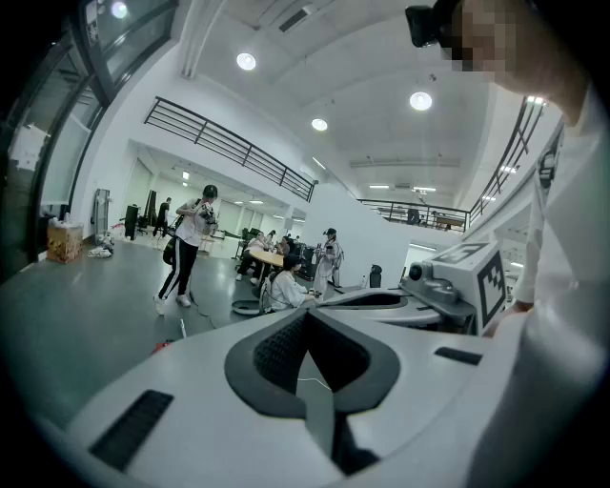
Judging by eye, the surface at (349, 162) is 7.66 m from the camera.
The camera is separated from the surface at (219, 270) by 3.22 m.
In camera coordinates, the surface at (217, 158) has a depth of 3.41 m.
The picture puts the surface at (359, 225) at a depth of 4.61 m.
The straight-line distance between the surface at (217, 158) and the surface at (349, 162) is 7.01 m.
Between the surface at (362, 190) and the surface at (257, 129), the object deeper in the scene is the surface at (362, 190).
